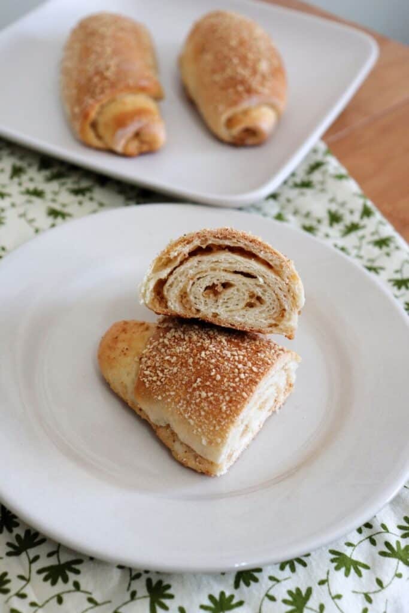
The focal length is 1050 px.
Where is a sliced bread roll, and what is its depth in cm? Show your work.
Location: (226, 282)
Opposite edges: (148, 270), (303, 297)
Size in the image = sqrt((303 - 148)^2 + (297 - 270)^2) = 157 px
True size: about 6.5 cm
Distance = focal length * true size / size in the image = 1050 * 6.5 / 157 = 43.5 cm
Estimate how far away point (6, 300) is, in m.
0.464
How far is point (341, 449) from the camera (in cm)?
41.5
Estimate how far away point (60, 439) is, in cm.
41.5
